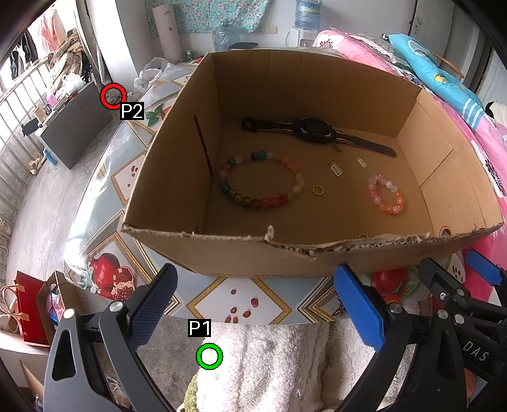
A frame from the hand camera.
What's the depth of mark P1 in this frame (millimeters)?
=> 170
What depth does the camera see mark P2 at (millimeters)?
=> 1301
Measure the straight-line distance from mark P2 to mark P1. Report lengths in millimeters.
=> 2200
